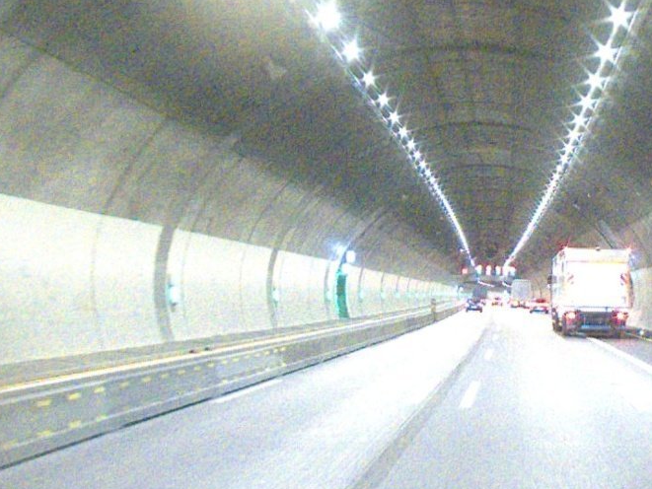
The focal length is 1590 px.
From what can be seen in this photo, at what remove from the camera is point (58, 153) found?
3262 centimetres

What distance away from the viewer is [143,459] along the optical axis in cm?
1519

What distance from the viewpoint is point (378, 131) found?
6015cm

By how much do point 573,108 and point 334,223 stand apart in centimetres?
2696

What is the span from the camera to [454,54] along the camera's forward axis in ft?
150

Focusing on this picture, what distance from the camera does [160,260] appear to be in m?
44.7

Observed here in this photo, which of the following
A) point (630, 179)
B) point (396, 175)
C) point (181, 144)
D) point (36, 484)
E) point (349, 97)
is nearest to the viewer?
point (36, 484)

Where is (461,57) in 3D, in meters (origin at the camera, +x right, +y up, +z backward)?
(3.88, 5.15, -46.13)

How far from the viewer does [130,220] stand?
4043 centimetres

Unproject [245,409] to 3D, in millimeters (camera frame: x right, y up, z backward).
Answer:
(-1054, -2088, -21392)

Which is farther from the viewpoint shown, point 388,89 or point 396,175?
point 396,175

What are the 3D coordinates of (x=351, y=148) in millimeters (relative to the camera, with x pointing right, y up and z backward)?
(981, 3453, -60811)

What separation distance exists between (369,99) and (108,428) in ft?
109

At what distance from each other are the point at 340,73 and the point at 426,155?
29887 millimetres

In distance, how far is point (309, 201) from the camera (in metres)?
65.0

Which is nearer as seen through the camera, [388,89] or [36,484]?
[36,484]

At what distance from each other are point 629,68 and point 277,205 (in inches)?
846

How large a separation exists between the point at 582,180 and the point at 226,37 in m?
41.8

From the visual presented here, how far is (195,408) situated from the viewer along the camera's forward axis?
71.0ft

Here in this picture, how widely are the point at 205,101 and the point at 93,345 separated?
6.24 metres

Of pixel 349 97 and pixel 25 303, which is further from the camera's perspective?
pixel 349 97

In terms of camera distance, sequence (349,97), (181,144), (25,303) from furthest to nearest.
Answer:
(349,97) > (181,144) > (25,303)

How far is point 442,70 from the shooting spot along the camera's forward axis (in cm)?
4908
